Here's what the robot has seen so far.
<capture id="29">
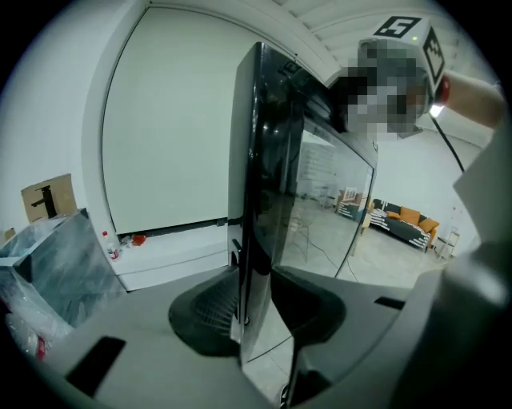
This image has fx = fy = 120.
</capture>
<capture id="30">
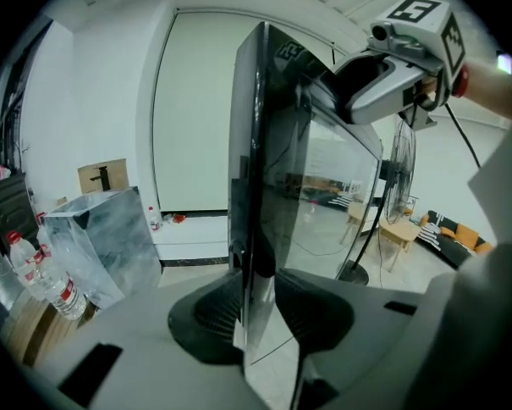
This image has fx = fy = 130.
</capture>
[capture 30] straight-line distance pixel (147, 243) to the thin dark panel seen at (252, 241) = 1.153 m
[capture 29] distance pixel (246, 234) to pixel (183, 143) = 0.947 m
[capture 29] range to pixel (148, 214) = 0.739 m
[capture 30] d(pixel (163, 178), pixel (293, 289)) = 1.240 m
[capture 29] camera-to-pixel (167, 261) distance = 0.739 m
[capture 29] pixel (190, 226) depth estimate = 1.061 m
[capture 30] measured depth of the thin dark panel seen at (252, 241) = 0.090 m
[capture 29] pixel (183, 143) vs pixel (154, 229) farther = pixel (154, 229)
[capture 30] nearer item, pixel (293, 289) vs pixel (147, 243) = pixel (293, 289)
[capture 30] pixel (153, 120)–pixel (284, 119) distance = 1.258 m
